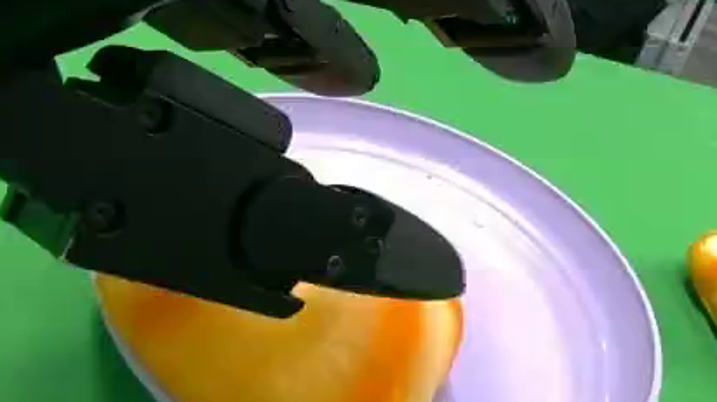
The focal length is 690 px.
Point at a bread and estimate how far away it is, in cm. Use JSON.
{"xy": [333, 385], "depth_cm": 15.7}
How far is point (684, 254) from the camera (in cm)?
35.2
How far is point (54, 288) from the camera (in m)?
0.21
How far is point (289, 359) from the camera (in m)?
0.15
